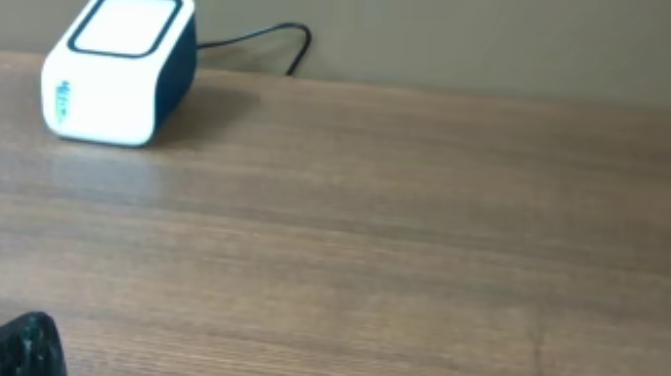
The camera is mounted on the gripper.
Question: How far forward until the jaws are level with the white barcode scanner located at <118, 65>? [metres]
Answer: 0.387 m

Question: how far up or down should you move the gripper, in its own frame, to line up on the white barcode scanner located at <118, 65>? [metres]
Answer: Down: 0.109 m

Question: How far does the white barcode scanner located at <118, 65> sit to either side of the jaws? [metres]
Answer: Left: 0.200 m

